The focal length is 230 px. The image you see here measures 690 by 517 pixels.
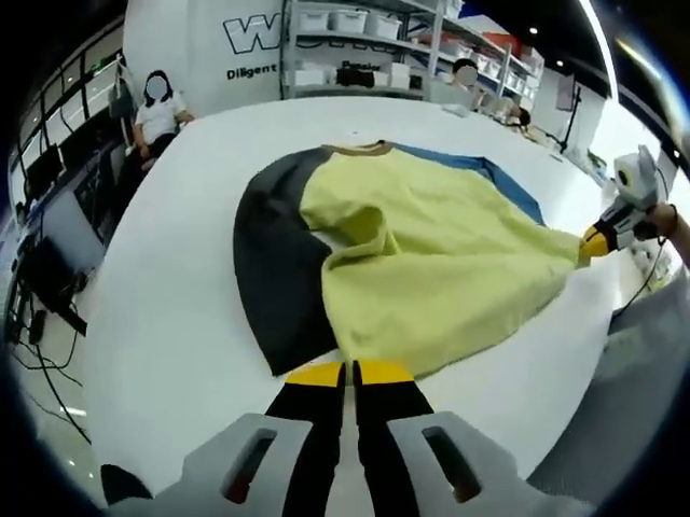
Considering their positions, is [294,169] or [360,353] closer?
[360,353]

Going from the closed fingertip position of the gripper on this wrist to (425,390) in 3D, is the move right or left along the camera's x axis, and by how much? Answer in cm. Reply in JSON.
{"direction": "right", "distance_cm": 5.5}

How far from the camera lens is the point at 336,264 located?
16.9 cm

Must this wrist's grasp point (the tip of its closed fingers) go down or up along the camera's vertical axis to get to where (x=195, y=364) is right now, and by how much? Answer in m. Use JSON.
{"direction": "down", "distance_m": 0.031}

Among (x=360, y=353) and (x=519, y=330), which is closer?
(x=360, y=353)

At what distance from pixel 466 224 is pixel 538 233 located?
12.3cm

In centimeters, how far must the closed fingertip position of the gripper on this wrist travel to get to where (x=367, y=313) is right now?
2.7

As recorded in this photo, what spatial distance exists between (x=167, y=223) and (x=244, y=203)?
5.82 inches

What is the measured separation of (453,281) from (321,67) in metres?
2.27

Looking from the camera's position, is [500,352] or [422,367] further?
[500,352]

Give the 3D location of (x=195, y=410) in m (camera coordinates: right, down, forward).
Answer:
(-0.111, 0.110, 0.108)

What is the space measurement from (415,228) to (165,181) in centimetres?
44.1

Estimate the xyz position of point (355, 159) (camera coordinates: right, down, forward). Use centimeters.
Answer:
(0.8, -15.4, 33.7)

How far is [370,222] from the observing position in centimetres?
19.5

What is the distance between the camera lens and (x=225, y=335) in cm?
15.2

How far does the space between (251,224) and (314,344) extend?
0.12 m

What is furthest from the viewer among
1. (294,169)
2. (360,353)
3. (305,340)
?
(294,169)

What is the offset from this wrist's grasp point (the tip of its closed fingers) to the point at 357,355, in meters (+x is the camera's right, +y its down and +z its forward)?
(0.007, 0.006, 0.000)

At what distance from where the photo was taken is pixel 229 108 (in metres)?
1.75

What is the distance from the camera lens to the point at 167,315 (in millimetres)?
154

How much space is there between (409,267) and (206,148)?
0.52 meters

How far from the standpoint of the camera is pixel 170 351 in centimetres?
13.4

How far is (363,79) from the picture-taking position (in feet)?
5.40

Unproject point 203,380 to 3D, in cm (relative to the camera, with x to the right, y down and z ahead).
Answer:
(-10.9, 9.0, 12.5)

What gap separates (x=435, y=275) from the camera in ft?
0.50

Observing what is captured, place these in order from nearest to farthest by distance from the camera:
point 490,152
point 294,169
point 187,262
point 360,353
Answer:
point 360,353
point 187,262
point 294,169
point 490,152

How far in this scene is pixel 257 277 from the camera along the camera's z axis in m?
0.17
